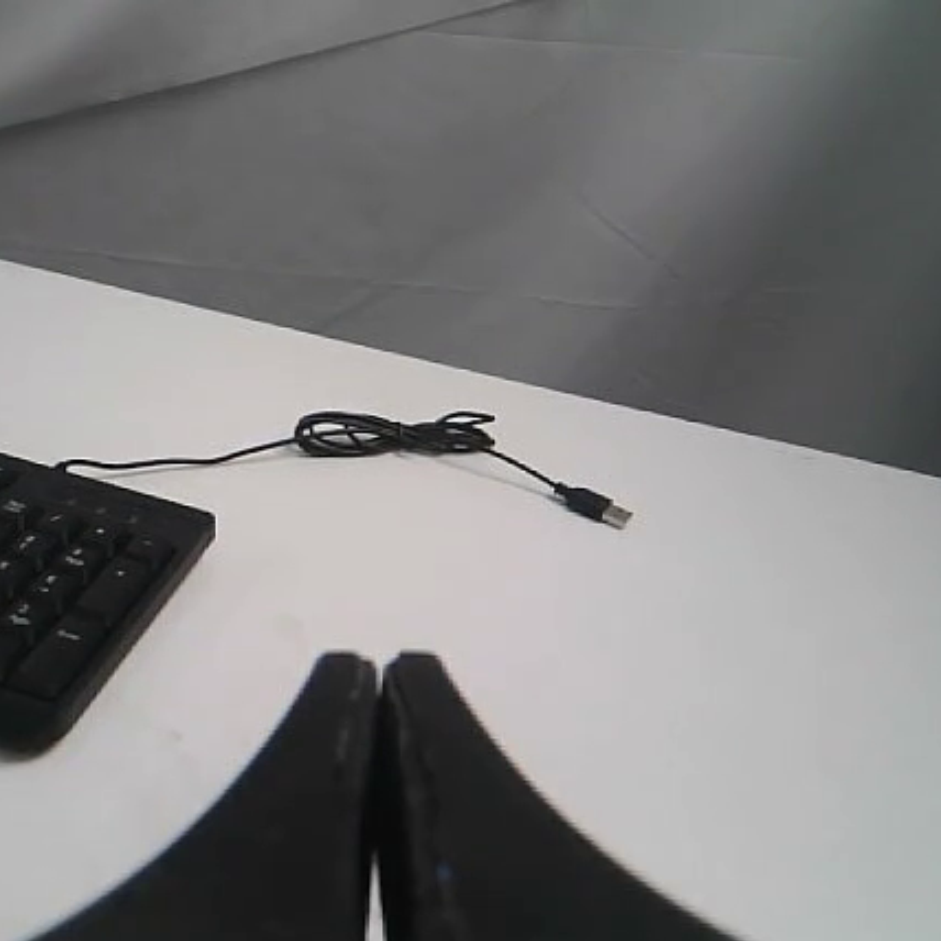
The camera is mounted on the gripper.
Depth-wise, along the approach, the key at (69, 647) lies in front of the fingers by 21.7 centimetres.
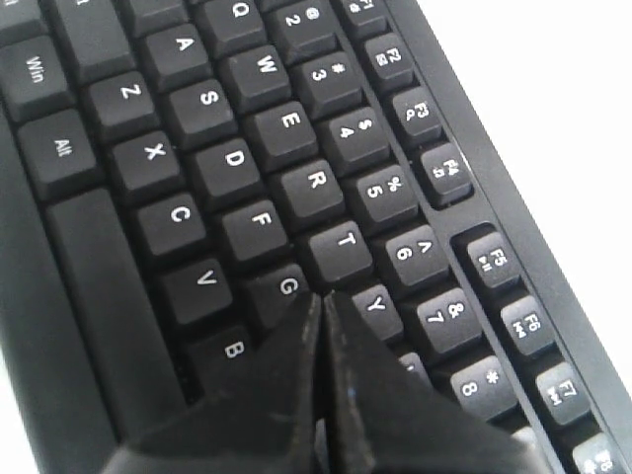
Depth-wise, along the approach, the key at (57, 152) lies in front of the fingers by 2.6 centimetres.
